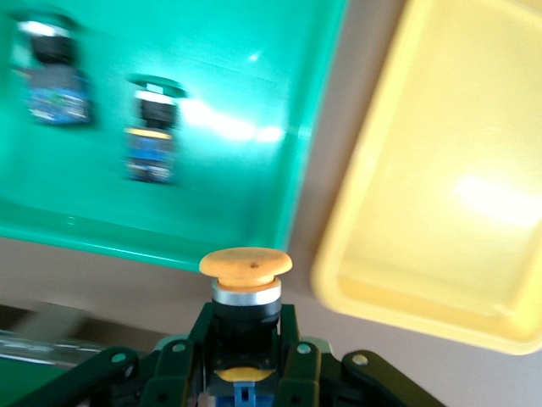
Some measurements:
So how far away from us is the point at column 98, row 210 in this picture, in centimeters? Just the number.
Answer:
27.6
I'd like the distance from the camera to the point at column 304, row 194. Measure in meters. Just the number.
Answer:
0.298
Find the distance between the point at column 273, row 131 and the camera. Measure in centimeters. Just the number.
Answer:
28.5
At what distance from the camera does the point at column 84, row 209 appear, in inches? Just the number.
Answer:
10.8
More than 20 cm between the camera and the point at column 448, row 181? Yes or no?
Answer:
yes
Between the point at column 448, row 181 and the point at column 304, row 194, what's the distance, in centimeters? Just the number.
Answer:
14.3
